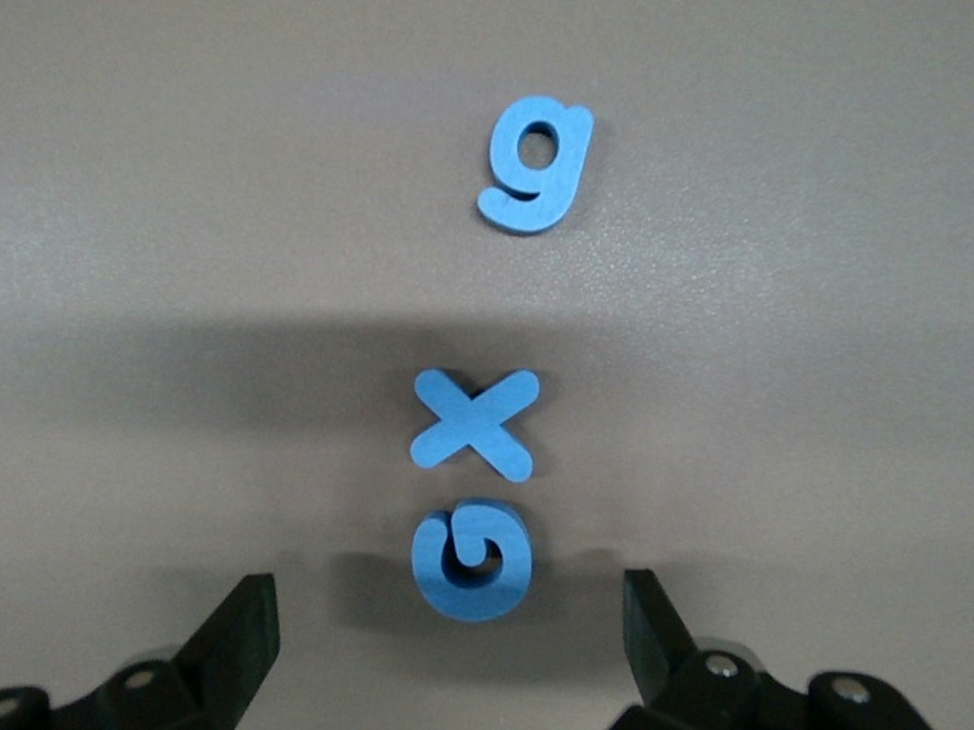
What's the distance from my viewpoint to the blue letter at column 536, row 198? Give it in inches.
Answer: around 6 inches
The blue letter at column 536, row 198, left of the hand or right of it?
Answer: right
For the hand to aim right at the blue letter at column 536, row 198, up or down according to its camera?
Answer: up
